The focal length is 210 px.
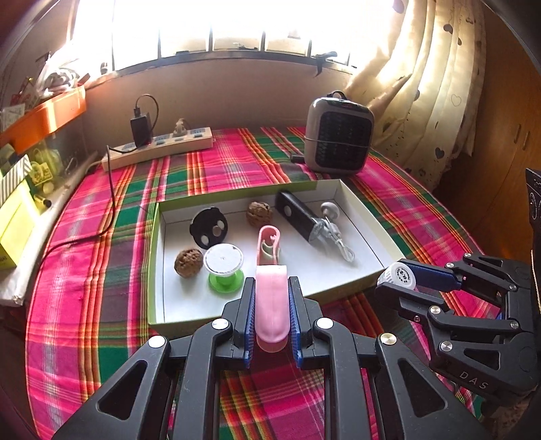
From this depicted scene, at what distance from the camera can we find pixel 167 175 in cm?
32.3

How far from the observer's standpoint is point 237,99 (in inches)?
19.22

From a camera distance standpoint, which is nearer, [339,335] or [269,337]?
[339,335]

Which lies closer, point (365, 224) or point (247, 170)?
point (365, 224)

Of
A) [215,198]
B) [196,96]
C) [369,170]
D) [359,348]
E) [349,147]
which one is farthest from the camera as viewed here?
[196,96]

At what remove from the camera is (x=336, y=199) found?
0.292 metres

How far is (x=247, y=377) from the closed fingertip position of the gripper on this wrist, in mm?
83

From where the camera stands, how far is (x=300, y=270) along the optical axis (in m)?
0.210

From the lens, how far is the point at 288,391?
0.421 feet

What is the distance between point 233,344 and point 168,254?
0.548ft

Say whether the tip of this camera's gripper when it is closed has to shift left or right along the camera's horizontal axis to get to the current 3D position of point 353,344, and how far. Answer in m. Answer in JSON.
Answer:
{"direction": "right", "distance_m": 0.031}

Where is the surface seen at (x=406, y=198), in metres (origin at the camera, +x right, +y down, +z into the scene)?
(0.263, -0.062, 0.338)

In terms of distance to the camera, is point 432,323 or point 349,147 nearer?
point 432,323

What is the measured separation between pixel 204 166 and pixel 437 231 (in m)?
0.431

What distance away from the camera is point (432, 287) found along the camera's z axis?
12.3cm

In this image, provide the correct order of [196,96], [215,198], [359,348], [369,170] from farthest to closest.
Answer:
[196,96] > [369,170] > [215,198] > [359,348]

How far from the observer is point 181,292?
0.179m

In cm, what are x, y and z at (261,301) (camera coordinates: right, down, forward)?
(-0.5, 3.7, 10.4)

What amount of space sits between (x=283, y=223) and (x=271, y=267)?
142 mm

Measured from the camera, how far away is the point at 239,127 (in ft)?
1.785

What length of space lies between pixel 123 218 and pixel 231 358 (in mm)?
269

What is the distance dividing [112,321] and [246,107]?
57.1cm

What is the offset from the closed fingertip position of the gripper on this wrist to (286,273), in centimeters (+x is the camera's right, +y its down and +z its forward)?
(0.9, -1.0, -1.6)

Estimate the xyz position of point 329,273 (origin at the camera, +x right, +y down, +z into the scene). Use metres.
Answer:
(0.061, 0.046, 0.209)

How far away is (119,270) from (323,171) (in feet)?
1.127

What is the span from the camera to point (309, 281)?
0.660 feet

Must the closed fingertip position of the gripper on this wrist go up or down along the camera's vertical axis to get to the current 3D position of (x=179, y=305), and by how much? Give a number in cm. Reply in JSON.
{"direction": "down", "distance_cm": 3.4}
